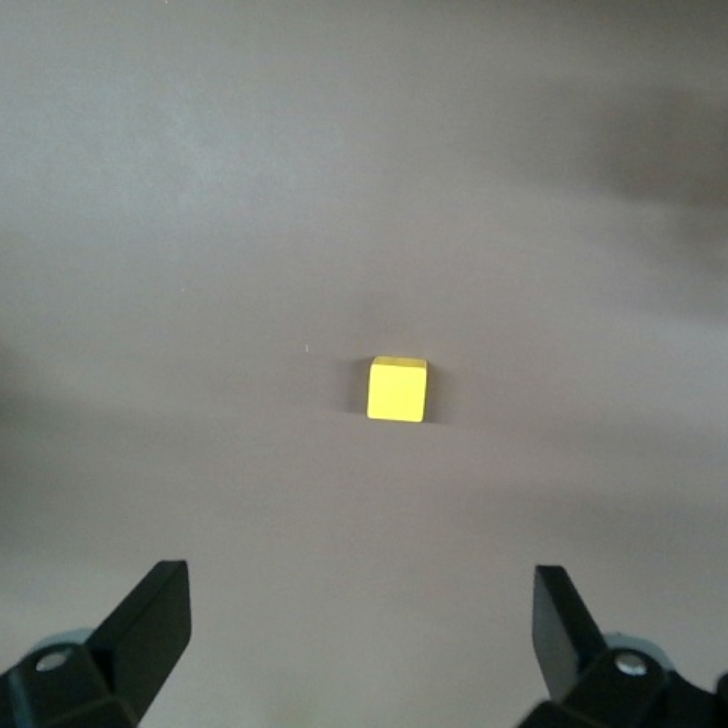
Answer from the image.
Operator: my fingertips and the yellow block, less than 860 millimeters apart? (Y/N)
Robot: Y.
